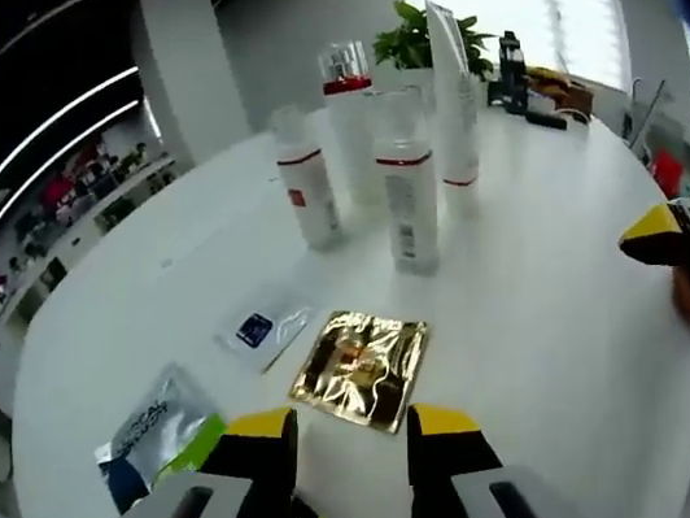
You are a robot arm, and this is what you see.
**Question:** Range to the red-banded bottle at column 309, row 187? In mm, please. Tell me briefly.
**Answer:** It's roughly 194mm from the lens.

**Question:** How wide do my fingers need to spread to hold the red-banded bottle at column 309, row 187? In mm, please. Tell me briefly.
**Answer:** Roughly 33mm.

